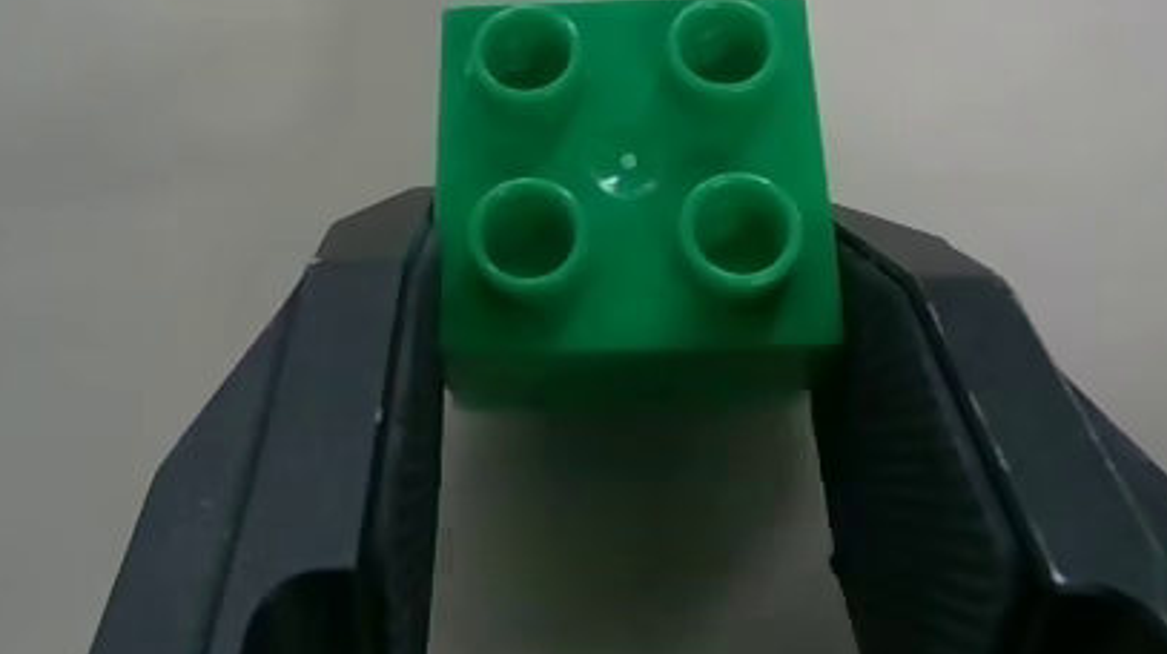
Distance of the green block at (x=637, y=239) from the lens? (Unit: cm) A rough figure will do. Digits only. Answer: 9
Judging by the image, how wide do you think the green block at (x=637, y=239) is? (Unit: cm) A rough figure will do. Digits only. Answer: 3
